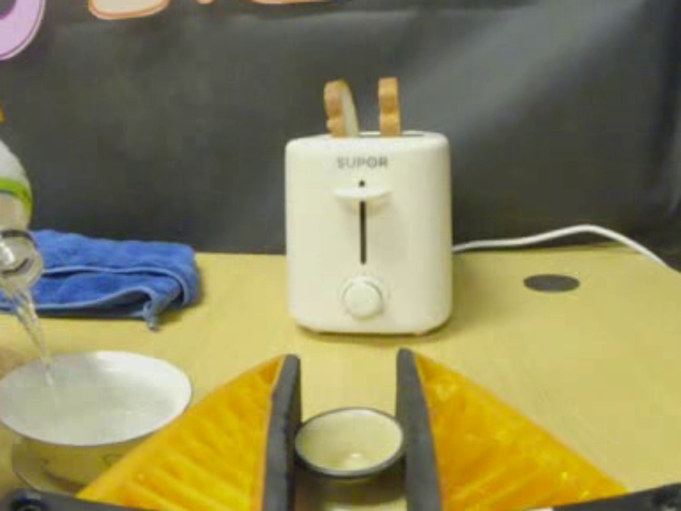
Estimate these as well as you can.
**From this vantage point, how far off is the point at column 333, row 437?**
Estimated at 13 centimeters.

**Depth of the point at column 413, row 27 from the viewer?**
Somewhere near 67 centimeters.

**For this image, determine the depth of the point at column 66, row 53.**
76 centimeters or so.

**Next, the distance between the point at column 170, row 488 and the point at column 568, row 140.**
It's about 67 centimeters.

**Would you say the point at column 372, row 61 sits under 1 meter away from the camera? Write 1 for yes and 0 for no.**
1

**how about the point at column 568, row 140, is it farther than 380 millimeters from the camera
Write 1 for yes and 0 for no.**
1

